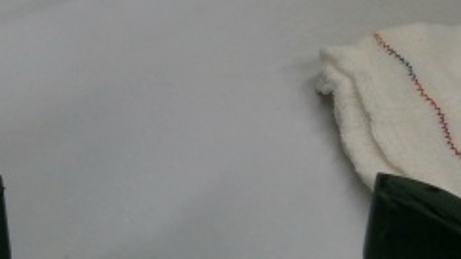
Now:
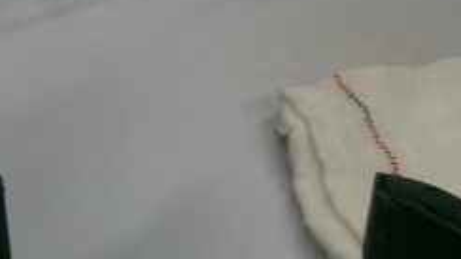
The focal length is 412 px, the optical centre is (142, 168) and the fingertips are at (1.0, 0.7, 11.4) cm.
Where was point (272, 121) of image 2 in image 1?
[314, 81]
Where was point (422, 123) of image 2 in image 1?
out of view
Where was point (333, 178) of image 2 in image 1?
[381, 129]
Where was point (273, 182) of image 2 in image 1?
[318, 137]
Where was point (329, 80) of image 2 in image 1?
[369, 39]
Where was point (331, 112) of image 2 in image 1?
[374, 68]
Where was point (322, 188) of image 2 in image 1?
[371, 138]
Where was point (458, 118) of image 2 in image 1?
out of view
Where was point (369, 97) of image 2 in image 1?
[410, 53]
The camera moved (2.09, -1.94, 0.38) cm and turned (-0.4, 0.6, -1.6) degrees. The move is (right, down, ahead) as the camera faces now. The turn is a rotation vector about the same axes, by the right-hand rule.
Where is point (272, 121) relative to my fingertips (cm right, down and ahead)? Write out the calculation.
Same point in image 1: (314, 81)
Lens distortion: small
Corrected for the turn = (314, 81) rotated by (0.4, -0.6, 1.6) degrees = (312, 83)
Shift in x = 312 - 272 = 40 px
Pixels from centre = 312 - 142 = 170 px
Depth = (focal length * move right - pixels from centre * move ahead) / shift = (412 * 2.09 - 170 * 0.38) / 40 = (861.08 - 64.6) / 40 = 796.48 / 40 = 19.9 cm
Right of the camera = (x - centre x) * depth / focal length = (272 - 142) * 19.9 / 412 = 6.3 cm
Down from the camera = (y - centre y) * depth / focal length = (121 - 168) * 19.9 / 412 = -2.3 cm
Offset = (right, down, depth) - fingertips = (6.3, -2.3, 19.9) - (1.0, 0.7, 11.4) = (5.3, -3.0, 8.5) cm
Is that point where the fingertips would close? no
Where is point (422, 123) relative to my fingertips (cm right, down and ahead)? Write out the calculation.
Same point in image 1: out of view, so can't triangulate
Depth by eye: about 19.2 cm
Right of the camera: about 13.2 cm
Down from the camera: about -2.1 cm
Offset = (right, down, depth) - fingertips = (13.2, -2.1, 19.2) - (1.0, 0.7, 11.4) = (12.2, -2.8, 7.8) cm
Is that point where the fingertips would close? no
